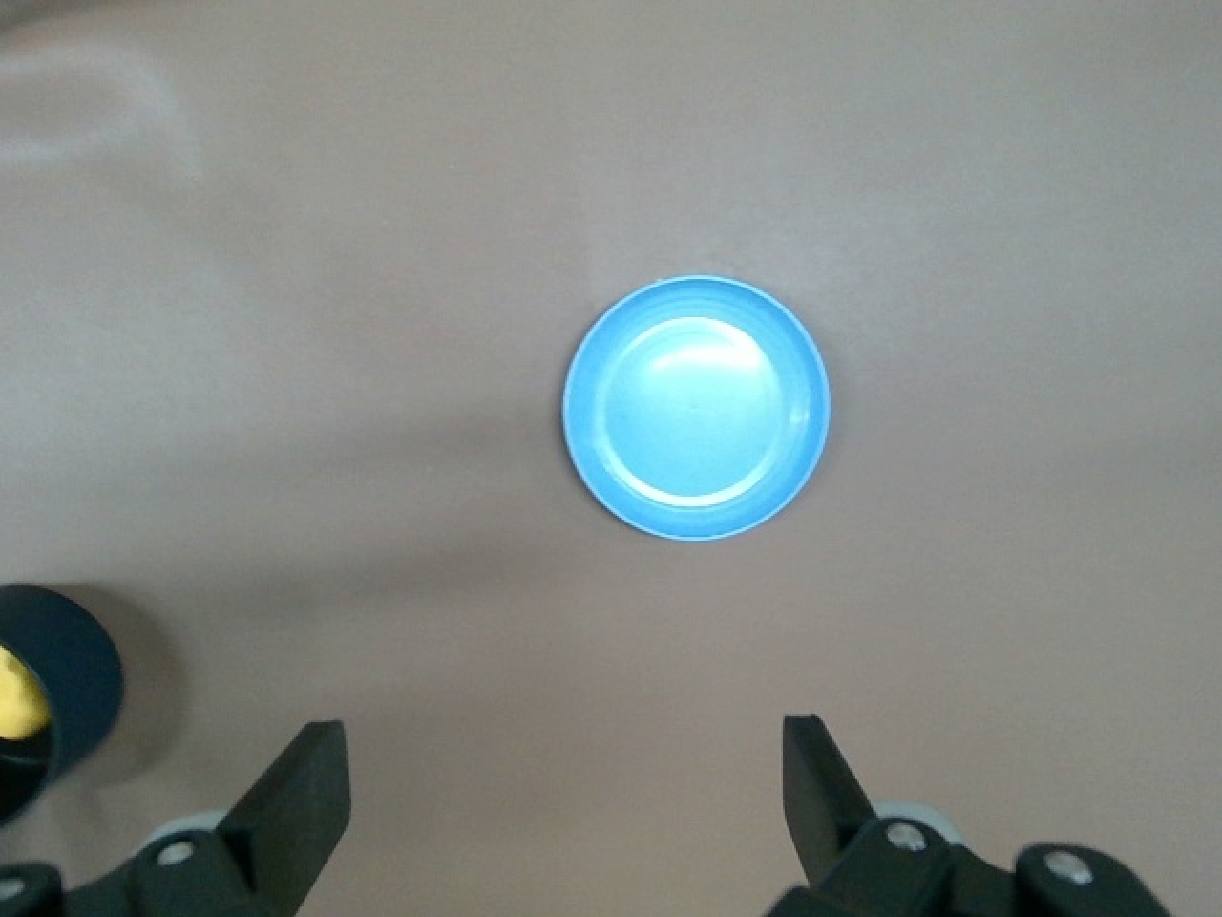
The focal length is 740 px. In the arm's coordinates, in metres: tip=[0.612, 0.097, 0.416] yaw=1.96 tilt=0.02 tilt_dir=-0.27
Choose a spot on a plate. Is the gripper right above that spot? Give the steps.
Plate: at (697, 396)
Spot straight below the gripper: (603, 469)
Offset right in the picture: about 0.072 m
Offset up in the picture: about 0.054 m
Picture right, in the arm's axes = (cos(yaw), sin(yaw)) = (cos(1.96), sin(1.96)) = (-0.379, 0.925)
Picture up, in the arm's axes = (-sin(yaw), cos(yaw)) = (-0.925, -0.379)
Move = offset right * picture right + offset up * picture up = 0.072 * (-0.379, 0.925) + 0.054 * (-0.925, -0.379) = (-0.077, 0.046) m
Target = tip + move = (0.612, 0.097) + (-0.077, 0.046) = (0.535, 0.143) m
Length of the move = sqrt((-0.077)^2 + 0.046^2) = 0.090 m
Lined up (within 0.02 m)? 0.090 >= 0.02, so no
